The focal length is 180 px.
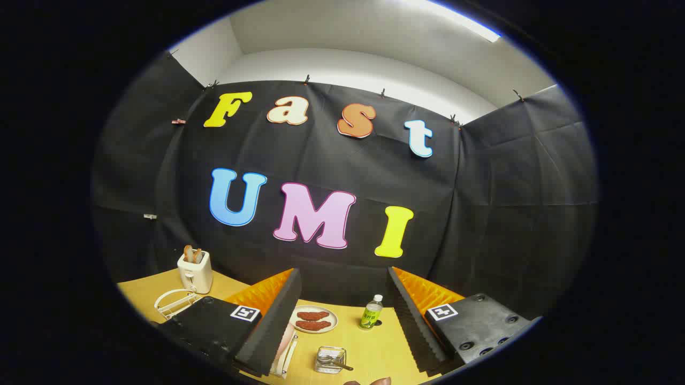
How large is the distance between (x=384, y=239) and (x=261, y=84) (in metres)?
1.321

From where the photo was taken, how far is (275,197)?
0.776 m

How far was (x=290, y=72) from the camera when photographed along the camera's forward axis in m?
0.877

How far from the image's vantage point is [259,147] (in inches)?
30.80

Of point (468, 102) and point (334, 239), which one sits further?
point (468, 102)

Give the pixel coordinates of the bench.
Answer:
[374, 347]

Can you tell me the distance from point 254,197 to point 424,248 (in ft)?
3.039

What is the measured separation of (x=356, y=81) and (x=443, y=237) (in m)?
1.257

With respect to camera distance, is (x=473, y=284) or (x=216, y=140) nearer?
(x=473, y=284)

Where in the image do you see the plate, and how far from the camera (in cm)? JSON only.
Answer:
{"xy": [314, 320], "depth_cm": 50.4}

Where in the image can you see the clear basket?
(329, 360)

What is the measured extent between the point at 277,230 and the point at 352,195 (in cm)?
40.0

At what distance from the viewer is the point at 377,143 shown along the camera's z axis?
858 millimetres

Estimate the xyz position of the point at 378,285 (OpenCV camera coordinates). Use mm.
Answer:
(170, 514, 803)

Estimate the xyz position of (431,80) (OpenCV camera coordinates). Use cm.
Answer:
(70.8, -113.0, 98.6)

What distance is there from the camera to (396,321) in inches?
21.68

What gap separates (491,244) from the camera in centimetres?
62.0

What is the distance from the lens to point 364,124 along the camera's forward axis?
859 mm

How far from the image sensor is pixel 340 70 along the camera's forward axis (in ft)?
2.999
